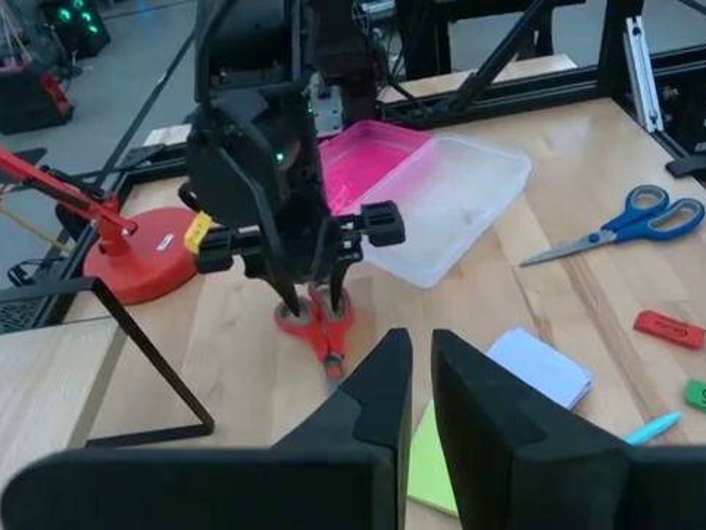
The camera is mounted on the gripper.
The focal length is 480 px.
Query: What's the depth of point (586,264) in this frame?
(A) 72 cm
(B) 45 cm
(C) 28 cm
(D) 116 cm
Result: B
Query: What's the depth of point (297,65) in this frame?
(A) 31 cm
(B) 61 cm
Result: A
Query: What's the depth of point (56,36) in this frame?
(A) 439 cm
(B) 265 cm
Result: A
Query: What's the depth of point (211,140) in this frame?
(A) 14 cm
(B) 28 cm
Result: B
Query: What's the depth of point (61,102) in this frame?
(A) 348 cm
(B) 168 cm
Result: A
Query: What's the depth of point (656,359) in this frame?
(A) 60 cm
(B) 168 cm
(C) 100 cm
(D) 36 cm
Result: D
Query: Is point (630,273) more than 80 cm from where the picture was taken?
(A) Yes
(B) No
Result: B
